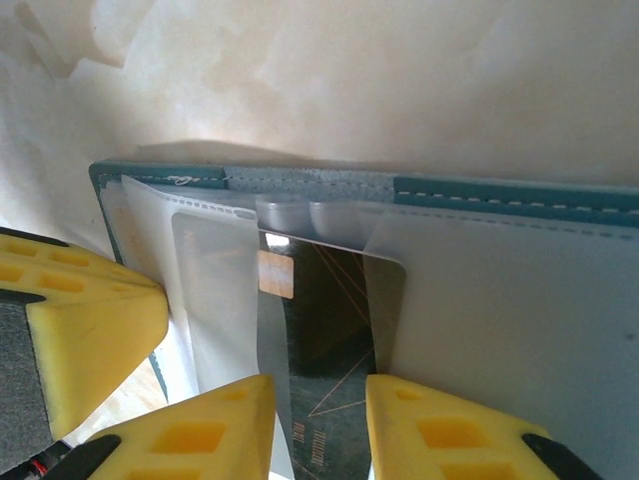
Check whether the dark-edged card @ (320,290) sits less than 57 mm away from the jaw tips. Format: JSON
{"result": true}

